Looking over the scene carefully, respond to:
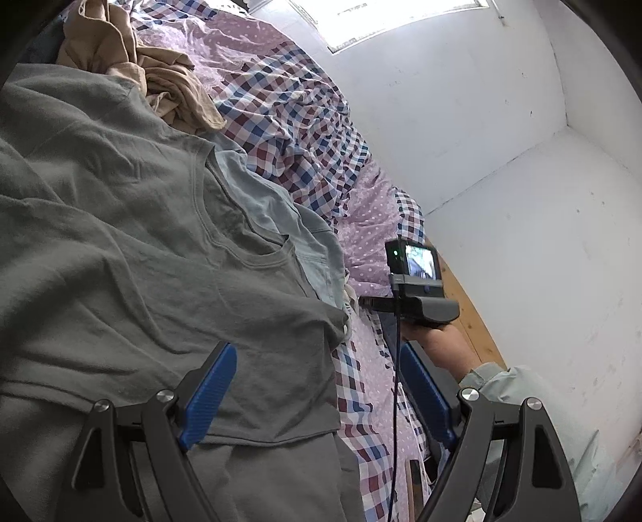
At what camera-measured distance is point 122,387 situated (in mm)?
87

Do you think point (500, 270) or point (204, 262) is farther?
point (500, 270)

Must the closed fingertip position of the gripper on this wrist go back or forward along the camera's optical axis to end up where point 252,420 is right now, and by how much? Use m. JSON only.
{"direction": "forward", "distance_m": 0.036}

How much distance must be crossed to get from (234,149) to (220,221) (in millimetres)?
202

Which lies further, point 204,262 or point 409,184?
point 409,184

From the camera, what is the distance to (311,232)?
0.542 meters

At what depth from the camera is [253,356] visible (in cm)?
22.6

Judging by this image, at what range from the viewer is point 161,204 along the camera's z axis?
183 millimetres

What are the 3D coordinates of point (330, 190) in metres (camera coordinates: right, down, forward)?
(0.041, -0.244, 0.655)

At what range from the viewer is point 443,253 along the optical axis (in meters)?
1.309

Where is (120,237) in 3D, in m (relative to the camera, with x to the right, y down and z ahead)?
(-0.127, -0.027, 0.123)

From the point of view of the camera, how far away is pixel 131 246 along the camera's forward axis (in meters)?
0.129

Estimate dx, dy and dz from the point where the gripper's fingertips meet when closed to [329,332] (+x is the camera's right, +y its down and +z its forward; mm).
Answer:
(18, 34, 180)

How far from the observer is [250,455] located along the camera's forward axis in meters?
0.139

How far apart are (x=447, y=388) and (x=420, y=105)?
1.437 metres

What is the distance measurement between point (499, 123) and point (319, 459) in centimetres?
193.2

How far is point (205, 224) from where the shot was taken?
24.2cm

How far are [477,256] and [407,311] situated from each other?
47.68 inches

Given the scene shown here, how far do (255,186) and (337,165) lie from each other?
1.594 ft

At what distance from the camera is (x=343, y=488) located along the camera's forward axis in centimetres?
18.0

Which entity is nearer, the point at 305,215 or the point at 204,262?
the point at 204,262

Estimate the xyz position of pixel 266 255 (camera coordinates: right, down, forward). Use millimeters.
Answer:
(-63, -30, 310)

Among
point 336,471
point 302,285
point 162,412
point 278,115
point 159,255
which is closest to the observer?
point 162,412

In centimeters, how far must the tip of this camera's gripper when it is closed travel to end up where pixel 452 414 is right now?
8.2

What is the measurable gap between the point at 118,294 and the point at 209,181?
0.655 feet

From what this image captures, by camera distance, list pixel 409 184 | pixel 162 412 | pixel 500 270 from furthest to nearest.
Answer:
pixel 409 184, pixel 500 270, pixel 162 412

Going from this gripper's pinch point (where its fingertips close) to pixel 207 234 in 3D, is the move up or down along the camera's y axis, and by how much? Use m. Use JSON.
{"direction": "up", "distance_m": 0.081}
